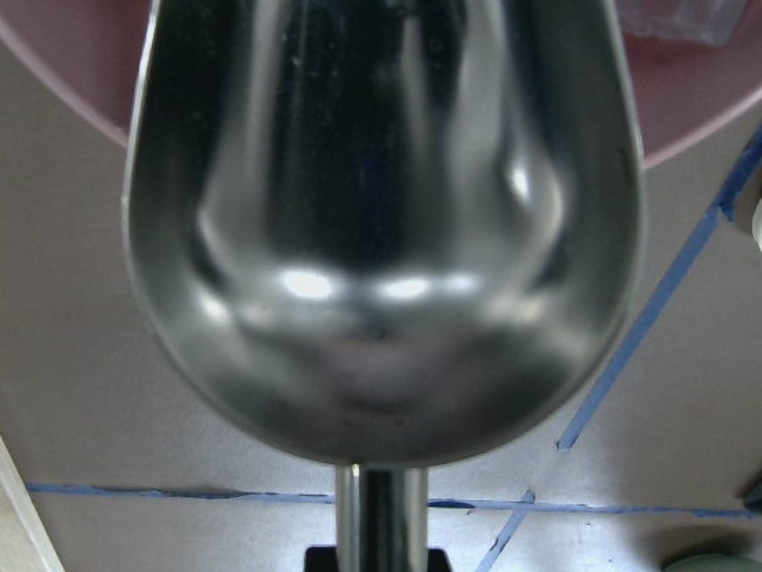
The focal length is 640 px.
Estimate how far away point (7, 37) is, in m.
0.128
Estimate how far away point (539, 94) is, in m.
0.112
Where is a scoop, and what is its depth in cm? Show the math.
Location: (383, 188)
Edge pixels: (124, 202), (639, 202)
Apparent size = 639 - 124 = 515 px
Real size ≈ 9.7 cm
Depth = focal length * real size / apparent size = 640 * 9.7 / 515 = 12.1 cm
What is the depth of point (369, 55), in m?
0.121
